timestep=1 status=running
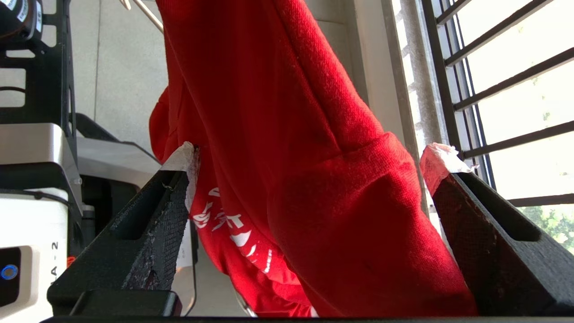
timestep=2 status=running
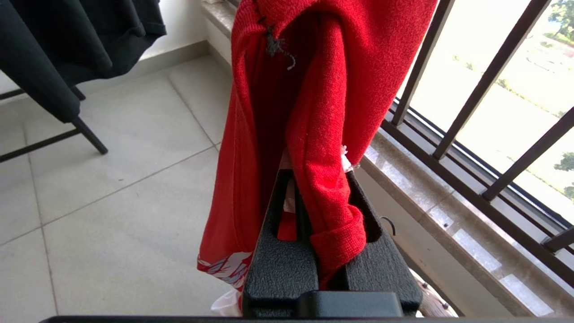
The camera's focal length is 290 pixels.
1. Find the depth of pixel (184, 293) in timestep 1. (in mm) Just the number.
656
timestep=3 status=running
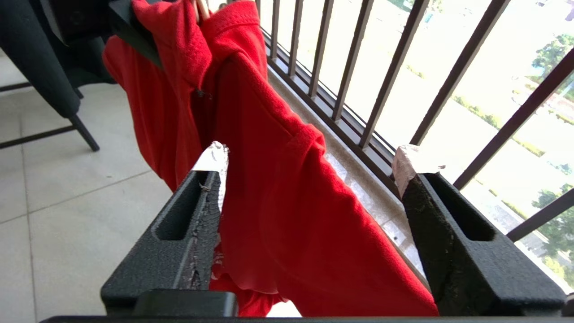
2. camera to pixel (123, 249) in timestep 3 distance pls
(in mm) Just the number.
993
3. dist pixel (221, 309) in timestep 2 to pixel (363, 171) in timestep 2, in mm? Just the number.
507
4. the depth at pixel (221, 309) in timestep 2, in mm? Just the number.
519
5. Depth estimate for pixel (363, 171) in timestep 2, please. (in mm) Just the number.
816
